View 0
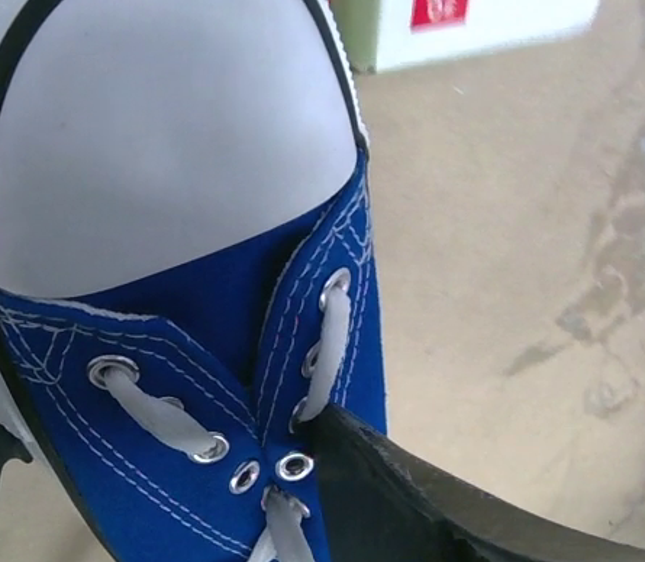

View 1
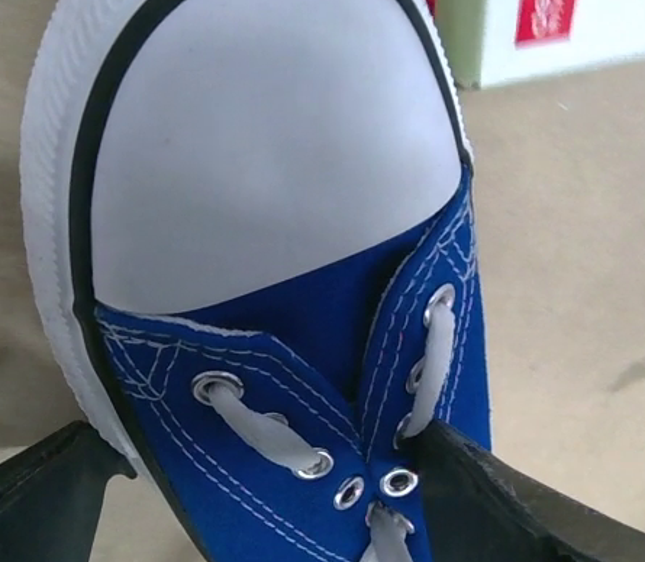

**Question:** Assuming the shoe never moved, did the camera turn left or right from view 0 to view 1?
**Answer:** left

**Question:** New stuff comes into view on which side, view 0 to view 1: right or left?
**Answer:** left

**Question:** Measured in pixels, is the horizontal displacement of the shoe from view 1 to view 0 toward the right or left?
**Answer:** left

